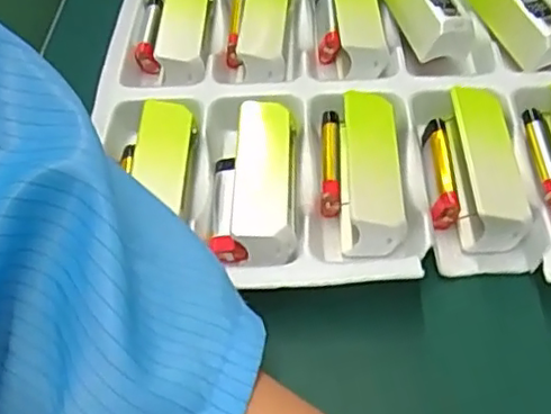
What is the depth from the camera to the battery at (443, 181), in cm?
31.8
